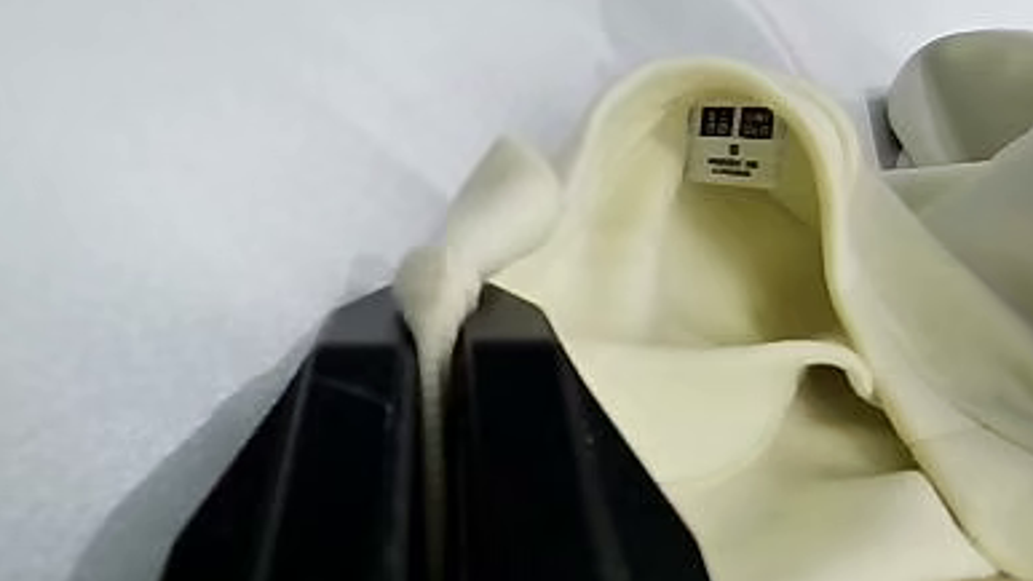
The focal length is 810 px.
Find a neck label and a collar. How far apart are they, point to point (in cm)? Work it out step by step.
Neck label: pixel (737, 143), depth ≈ 12.7 cm
Collar: pixel (651, 188), depth ≈ 12.6 cm
Gap across the image ≈ 1.5 cm
Depth gap = 12.7 − 12.6 = 0.1 cm
Distance = √(gap across the image² + depth gap²) = √(1.5² + 0.1²) = 1.5 cm
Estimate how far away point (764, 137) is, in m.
0.127
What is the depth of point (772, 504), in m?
0.108
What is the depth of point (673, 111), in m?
0.127
